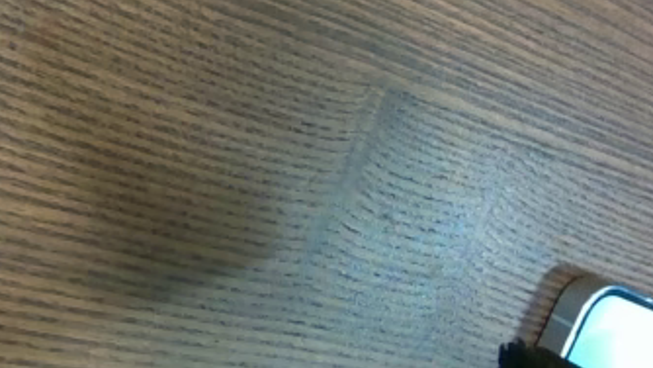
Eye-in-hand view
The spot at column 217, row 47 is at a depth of 10.6 cm.
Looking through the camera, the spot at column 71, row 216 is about 10.0 cm away.
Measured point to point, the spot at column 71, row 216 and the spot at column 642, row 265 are 14.4 cm apart.
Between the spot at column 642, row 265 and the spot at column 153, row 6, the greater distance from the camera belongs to the spot at column 642, row 265.
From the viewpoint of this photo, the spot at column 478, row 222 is 14.5 cm away.
